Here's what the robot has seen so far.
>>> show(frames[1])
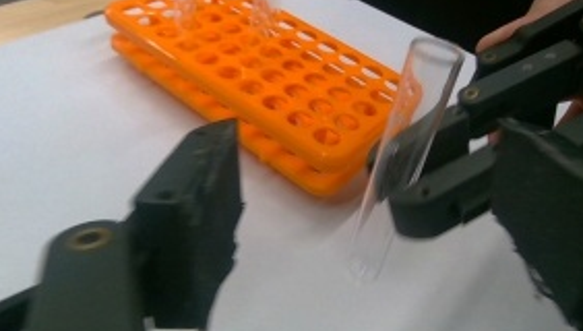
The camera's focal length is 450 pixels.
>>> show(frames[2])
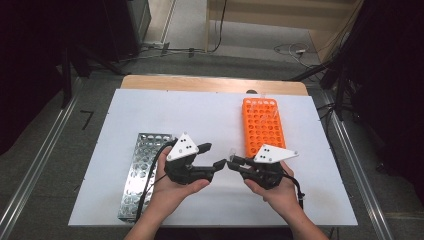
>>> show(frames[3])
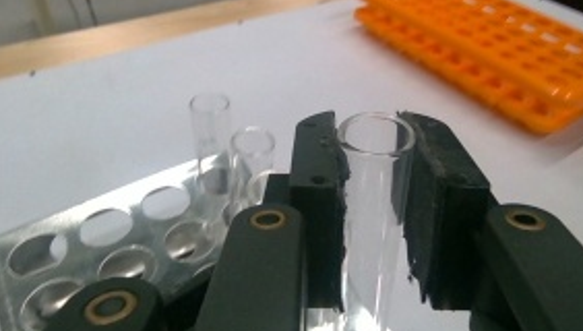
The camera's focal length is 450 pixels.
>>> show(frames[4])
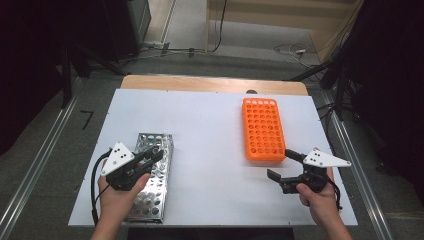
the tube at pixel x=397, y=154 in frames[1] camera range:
13.8 centimetres
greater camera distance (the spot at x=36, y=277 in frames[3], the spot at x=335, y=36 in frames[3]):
the spot at x=335, y=36 in frames[3]
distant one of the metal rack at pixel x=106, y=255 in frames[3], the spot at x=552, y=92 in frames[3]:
the spot at x=552, y=92 in frames[3]
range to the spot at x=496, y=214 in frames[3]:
7.3 centimetres
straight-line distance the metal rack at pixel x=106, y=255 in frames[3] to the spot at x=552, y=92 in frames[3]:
30.9 centimetres
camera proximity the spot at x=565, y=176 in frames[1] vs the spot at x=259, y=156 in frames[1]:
the spot at x=565, y=176 in frames[1]
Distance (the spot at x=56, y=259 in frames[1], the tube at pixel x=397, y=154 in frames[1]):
9.7 centimetres
